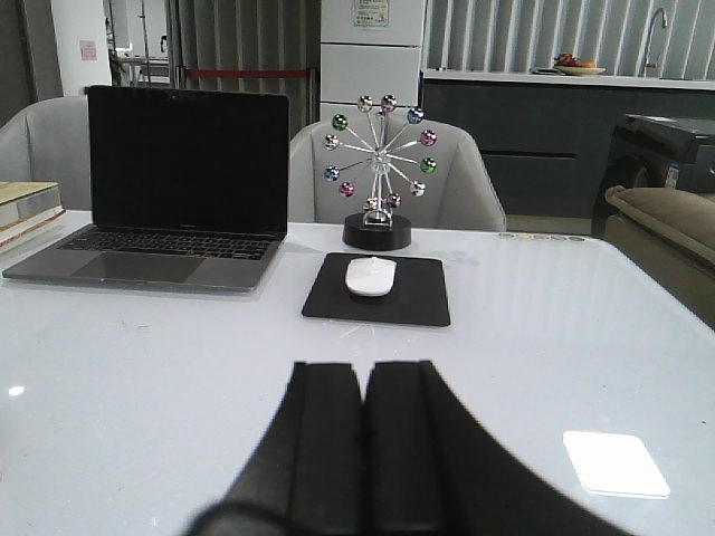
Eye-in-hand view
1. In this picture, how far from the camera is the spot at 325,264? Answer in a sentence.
Along the camera's viewing axis, the spot at 325,264 is 0.741 metres out.
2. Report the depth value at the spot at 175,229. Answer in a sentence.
In camera coordinates, the spot at 175,229 has a depth of 0.833 metres.
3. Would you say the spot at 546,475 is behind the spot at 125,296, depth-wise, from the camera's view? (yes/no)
no
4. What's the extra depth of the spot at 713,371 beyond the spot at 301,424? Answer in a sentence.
Measured from the camera, the spot at 713,371 sits behind the spot at 301,424 by 0.426 metres.
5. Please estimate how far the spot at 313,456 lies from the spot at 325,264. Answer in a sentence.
A straight line from the spot at 313,456 to the spot at 325,264 would be 0.656 metres long.
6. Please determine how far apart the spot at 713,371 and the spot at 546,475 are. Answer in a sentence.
The estimated distance from the spot at 546,475 to the spot at 713,371 is 0.249 metres.
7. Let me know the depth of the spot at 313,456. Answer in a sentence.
The scene depth at the spot at 313,456 is 0.086 metres.
